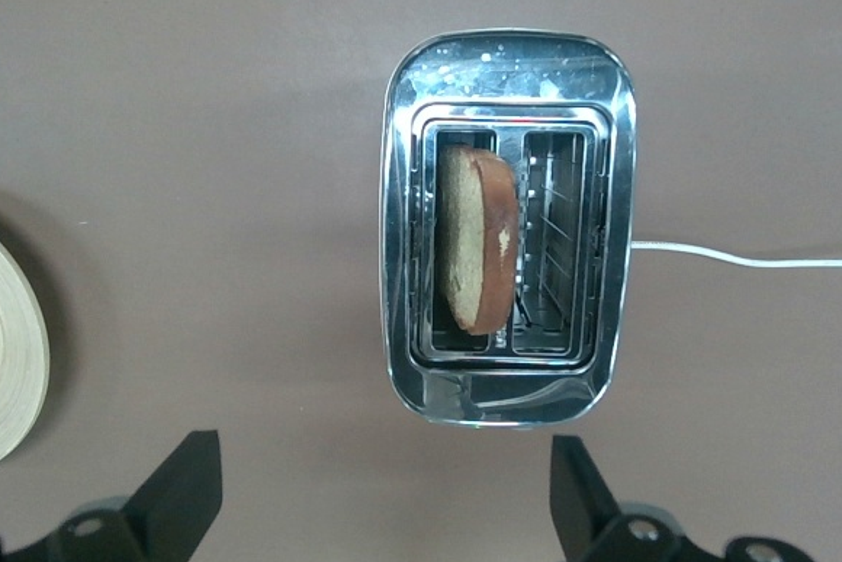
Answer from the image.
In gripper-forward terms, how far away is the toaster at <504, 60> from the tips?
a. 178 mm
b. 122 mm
a. 178 mm
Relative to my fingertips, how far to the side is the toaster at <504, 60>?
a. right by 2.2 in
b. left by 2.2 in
a. right by 2.2 in
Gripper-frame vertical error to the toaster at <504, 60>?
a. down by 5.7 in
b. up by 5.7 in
b. up by 5.7 in
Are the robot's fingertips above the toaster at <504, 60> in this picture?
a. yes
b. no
b. no
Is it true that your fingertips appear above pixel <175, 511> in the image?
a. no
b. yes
b. yes
